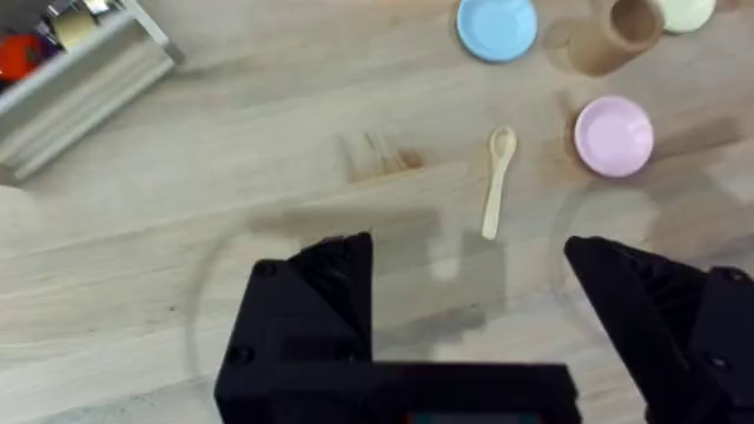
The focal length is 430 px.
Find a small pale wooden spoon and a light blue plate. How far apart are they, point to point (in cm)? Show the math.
Small pale wooden spoon: pixel (503, 141), depth ≈ 41.4 cm
Light blue plate: pixel (496, 22), depth ≈ 42.1 cm
Offset across the image ≈ 11.8 cm
Depth offset = 42.1 - 41.4 = 0.7 cm
Straight-line distance = √(offset across the image² + depth offset²) = √(11.8² + 0.7²) = 11.8 cm
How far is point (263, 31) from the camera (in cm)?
40.5
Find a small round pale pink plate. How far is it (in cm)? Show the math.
Location: (614, 125)
Edge pixels: (614, 97), (614, 177)
Apparent size = 177 - 97 = 80 px
True size ≈ 7.9 cm
Depth = focal length × true size / apparent size = 430 × 7.9 / 80 = 42.5 cm
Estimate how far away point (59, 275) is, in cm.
37.0
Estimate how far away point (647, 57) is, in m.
0.436
